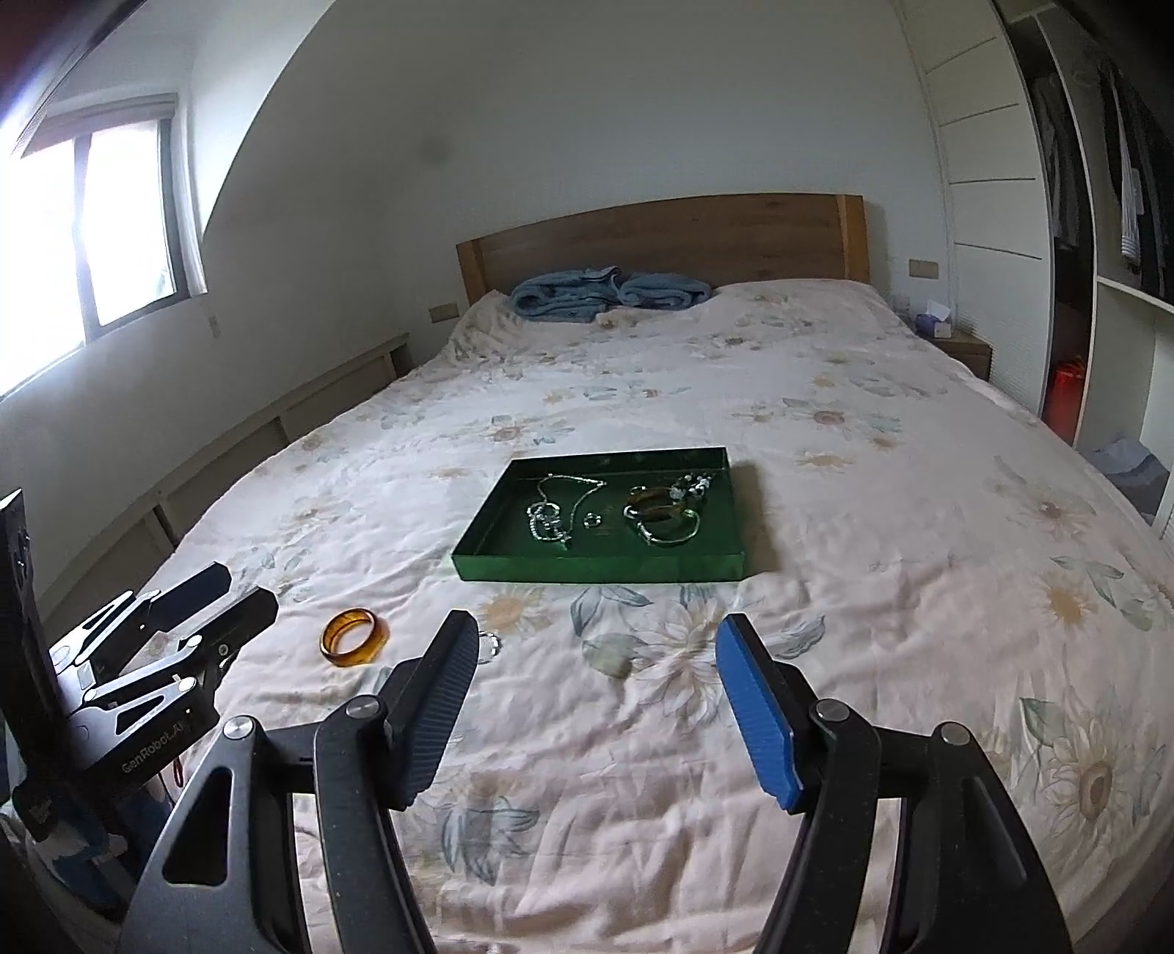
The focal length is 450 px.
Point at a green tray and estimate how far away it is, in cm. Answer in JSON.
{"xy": [486, 558], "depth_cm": 45.3}
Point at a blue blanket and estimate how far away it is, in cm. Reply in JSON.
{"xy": [580, 293], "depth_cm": 156.7}
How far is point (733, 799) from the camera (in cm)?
23.6
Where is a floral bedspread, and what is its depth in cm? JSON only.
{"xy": [943, 564], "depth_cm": 35.1}
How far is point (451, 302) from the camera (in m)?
2.066
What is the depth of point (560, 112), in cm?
147.9
